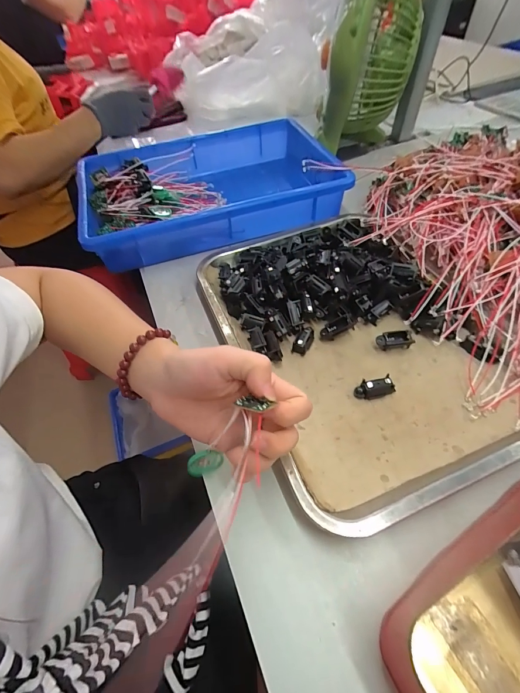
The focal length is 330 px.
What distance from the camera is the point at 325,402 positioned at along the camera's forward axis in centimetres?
30.6

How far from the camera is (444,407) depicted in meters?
0.296

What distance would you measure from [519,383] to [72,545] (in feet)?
1.413

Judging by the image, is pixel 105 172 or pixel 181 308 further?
pixel 105 172

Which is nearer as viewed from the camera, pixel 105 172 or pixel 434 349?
pixel 434 349

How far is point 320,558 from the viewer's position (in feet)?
0.763

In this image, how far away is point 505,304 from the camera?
31.2 cm

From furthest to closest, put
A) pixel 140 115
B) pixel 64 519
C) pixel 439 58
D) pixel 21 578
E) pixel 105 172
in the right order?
pixel 439 58 > pixel 140 115 > pixel 105 172 > pixel 64 519 > pixel 21 578

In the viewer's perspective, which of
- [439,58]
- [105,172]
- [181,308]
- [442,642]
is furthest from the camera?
[439,58]

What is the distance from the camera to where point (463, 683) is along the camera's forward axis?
150mm

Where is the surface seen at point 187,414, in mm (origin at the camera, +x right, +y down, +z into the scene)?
(-54, 50, 239)

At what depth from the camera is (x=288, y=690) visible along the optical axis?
0.198 metres

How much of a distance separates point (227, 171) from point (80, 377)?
3.303ft

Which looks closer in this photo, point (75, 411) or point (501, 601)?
point (501, 601)

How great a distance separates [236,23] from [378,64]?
2.157ft

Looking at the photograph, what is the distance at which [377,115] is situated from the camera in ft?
1.830

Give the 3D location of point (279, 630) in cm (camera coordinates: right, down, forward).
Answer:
(1.3, 18.7, 21.4)

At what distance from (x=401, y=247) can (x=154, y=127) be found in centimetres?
64.6

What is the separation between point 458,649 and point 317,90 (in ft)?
2.929

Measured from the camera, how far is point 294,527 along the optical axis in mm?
244

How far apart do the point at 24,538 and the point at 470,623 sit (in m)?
0.277

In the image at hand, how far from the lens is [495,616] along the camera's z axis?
0.165 m

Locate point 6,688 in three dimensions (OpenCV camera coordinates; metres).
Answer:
(-0.145, 0.196, 0.187)
